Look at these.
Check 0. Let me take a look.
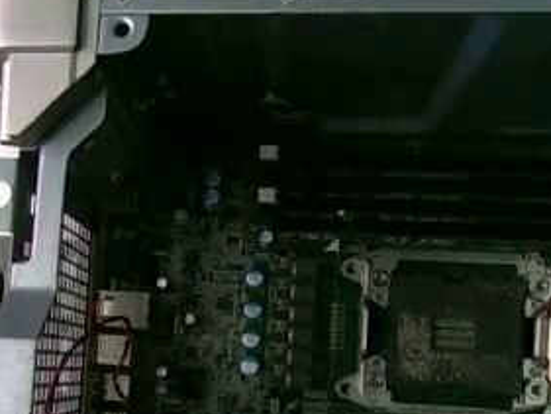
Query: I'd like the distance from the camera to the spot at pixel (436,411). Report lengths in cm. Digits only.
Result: 35.0
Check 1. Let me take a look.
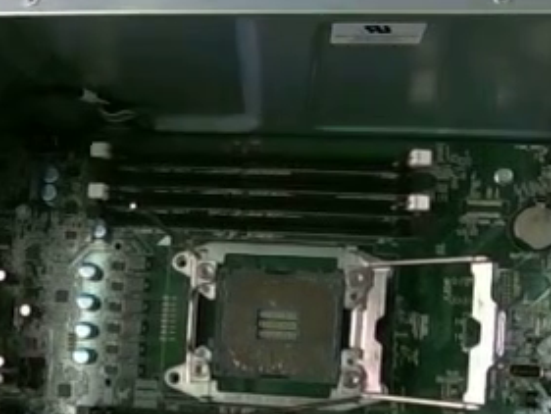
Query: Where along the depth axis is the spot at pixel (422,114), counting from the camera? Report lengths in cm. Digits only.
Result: 35.0
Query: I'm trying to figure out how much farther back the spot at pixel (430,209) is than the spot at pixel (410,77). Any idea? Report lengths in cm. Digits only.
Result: 4.7
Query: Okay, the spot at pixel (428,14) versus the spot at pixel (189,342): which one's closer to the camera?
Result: spot at pixel (428,14)
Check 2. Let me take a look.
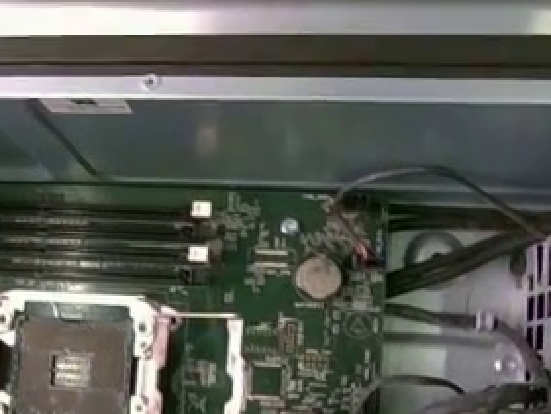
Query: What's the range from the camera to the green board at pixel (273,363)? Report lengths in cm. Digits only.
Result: 34.7
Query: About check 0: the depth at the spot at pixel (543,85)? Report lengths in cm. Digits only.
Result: 31.8
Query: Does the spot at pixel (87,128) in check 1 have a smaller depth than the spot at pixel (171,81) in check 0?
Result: nope
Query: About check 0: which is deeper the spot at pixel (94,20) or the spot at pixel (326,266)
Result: spot at pixel (326,266)
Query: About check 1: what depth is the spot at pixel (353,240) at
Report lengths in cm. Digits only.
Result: 36.8
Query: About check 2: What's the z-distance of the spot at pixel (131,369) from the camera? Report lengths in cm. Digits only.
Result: 34.5
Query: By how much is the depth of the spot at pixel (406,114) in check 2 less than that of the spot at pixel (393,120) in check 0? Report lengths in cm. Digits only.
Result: 11.1
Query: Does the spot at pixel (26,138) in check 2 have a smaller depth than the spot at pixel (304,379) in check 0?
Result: yep
